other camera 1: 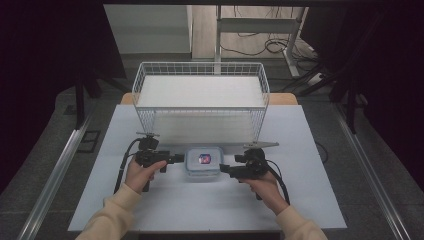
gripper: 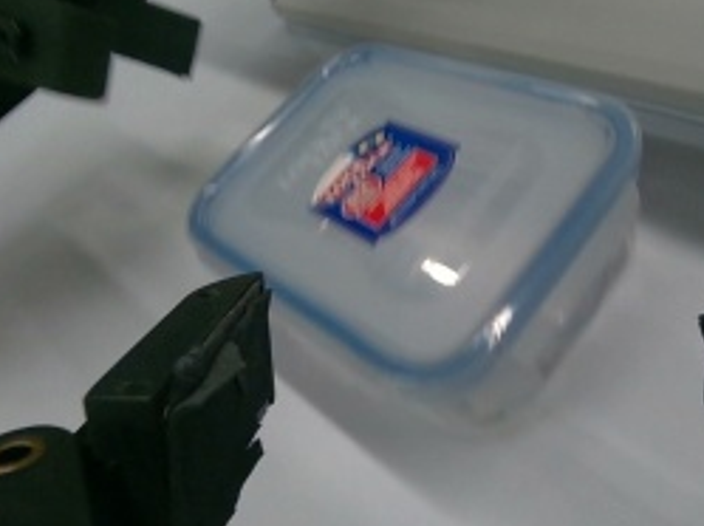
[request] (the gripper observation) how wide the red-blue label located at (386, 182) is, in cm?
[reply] 3.3 cm.
